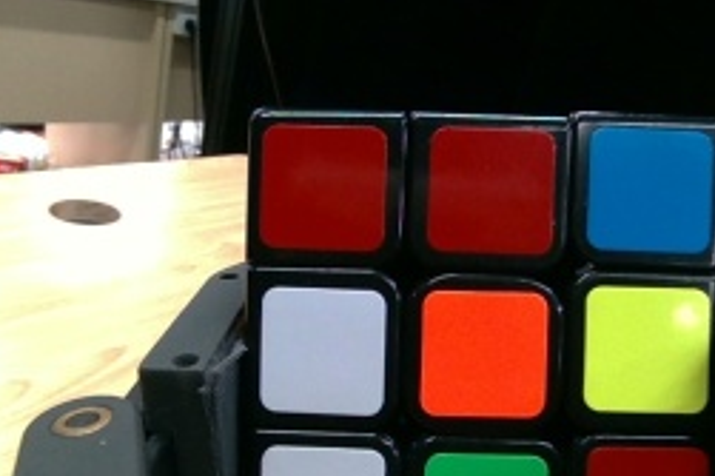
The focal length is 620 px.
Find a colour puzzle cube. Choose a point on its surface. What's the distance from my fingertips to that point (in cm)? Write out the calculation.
Where the fingertips would meet: at (450, 304), depth ≈ 11.2 cm
Colour puzzle cube: at (477, 448), depth ≈ 8.5 cm
Forward = object depth − fingertip depth = 8.5 − 11.2 = -2.7 cm
Right of the fingertips ≈ 0.1 cm
Down from the fingertips ≈ 1.9 cm
Straight-line distance = √(forward² + right² + down²) = √((-2.7)² + 0.1² + 1.9²) = 3.3 cm
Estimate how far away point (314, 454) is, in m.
0.086
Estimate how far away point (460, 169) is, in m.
0.084
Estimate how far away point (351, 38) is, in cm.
131.3
